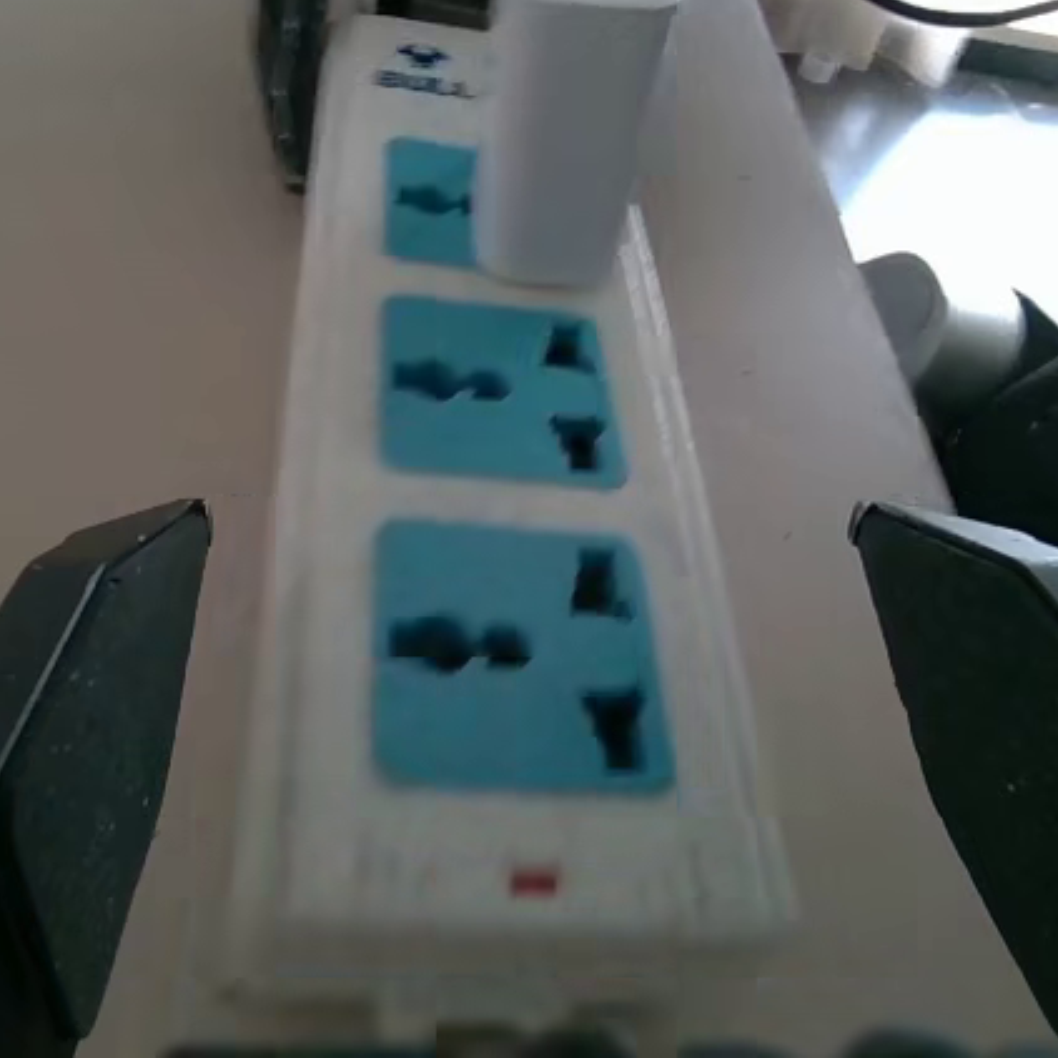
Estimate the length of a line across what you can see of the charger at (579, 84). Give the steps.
Real span ≈ 2.2 cm
Opposite edges: (489, 77), (649, 90)
Span in pixels = √((649 - 489)² + (90 - 77)²) = 161 px
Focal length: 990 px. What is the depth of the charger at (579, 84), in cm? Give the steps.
Depth = focal length × real span / span in pixels = 990 × 2.2 / 161 = 13.5 cm
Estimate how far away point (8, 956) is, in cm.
6.4
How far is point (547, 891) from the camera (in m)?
0.100
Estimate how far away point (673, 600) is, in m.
0.129
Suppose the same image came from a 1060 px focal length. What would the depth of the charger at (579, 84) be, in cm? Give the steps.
Depth = focal length × real span / span in pixels = 1060 × 2.2 / 161 = 14.5 cm
